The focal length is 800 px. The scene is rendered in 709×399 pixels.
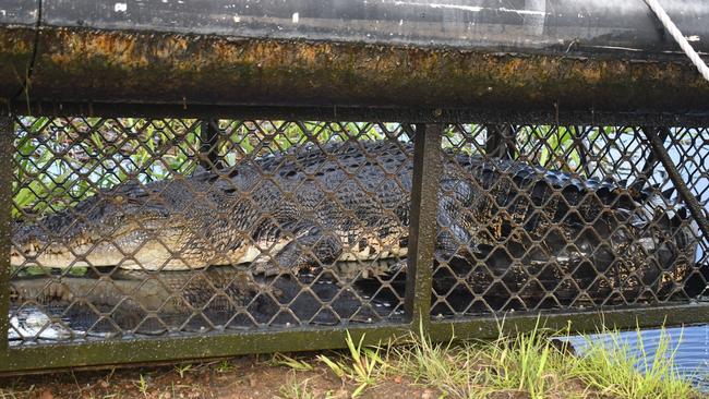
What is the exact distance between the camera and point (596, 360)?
226cm

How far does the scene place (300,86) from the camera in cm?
188

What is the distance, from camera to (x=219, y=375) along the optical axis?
228cm

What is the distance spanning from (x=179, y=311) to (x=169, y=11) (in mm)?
1248

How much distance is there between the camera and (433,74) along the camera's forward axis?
1921 mm

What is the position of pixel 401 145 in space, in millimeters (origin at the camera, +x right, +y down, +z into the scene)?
(137, -156, 2314)

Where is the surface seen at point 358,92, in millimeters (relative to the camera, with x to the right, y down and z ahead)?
(9, -258, 1928)

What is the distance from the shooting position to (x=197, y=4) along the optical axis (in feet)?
5.58

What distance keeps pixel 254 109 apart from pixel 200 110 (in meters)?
0.13

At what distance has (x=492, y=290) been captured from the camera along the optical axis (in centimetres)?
296

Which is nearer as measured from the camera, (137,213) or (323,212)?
(137,213)

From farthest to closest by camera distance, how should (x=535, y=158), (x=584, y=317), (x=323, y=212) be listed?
(x=323, y=212) → (x=535, y=158) → (x=584, y=317)

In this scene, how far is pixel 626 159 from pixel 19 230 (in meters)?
2.18

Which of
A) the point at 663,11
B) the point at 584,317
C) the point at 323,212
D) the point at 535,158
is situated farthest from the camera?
the point at 323,212

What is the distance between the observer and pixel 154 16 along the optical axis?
168 cm

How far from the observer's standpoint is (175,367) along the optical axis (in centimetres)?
227

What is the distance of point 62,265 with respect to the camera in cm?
299

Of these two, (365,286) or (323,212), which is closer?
(365,286)

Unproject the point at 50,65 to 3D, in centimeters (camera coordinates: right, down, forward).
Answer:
(-63, -28, 167)

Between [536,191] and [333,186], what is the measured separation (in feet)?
3.16

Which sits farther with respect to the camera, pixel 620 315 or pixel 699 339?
pixel 699 339

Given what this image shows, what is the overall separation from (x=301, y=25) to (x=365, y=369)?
98 cm

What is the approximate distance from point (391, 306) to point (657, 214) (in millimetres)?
950
